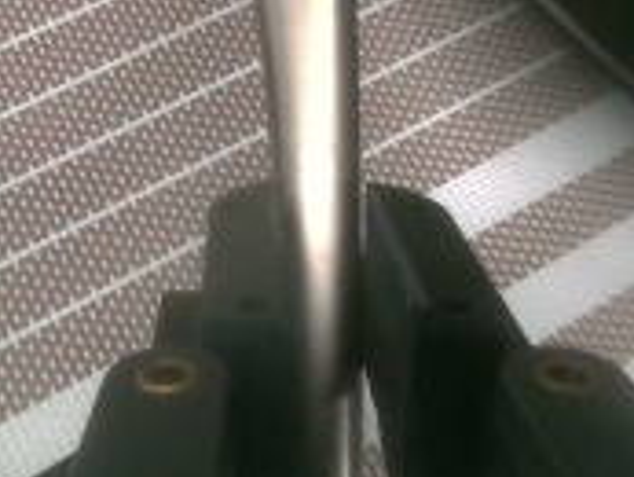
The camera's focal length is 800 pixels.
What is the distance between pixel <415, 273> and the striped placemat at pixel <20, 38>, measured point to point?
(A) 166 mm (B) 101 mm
B

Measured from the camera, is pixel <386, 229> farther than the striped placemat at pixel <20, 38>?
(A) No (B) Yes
A

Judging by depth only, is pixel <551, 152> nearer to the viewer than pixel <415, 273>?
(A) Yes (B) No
B

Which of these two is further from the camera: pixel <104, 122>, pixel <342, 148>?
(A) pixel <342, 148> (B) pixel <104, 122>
B

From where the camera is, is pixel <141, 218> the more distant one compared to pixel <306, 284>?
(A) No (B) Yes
B

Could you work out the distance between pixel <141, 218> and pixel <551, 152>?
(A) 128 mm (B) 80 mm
B

